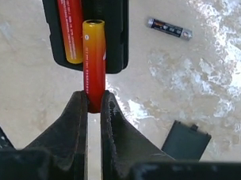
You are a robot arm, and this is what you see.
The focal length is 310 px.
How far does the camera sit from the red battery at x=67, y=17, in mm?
132 mm
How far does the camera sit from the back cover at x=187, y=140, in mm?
307 mm
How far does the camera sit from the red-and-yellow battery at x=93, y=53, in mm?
131 mm
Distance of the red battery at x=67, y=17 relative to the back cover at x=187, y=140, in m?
0.225 m
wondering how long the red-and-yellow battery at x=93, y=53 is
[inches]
1.6 in
